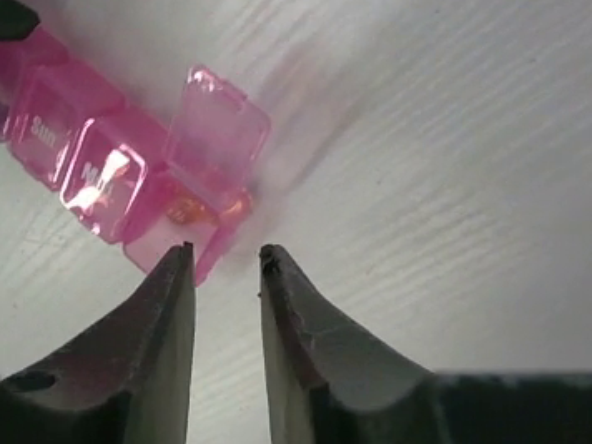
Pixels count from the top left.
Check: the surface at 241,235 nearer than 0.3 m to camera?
yes
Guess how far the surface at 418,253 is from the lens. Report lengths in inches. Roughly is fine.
8 in from the camera.
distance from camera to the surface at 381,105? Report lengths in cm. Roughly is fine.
Somewhere near 18 cm.
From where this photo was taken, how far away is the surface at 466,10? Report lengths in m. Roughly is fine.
0.16 m or so.
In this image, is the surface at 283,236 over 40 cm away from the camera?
no
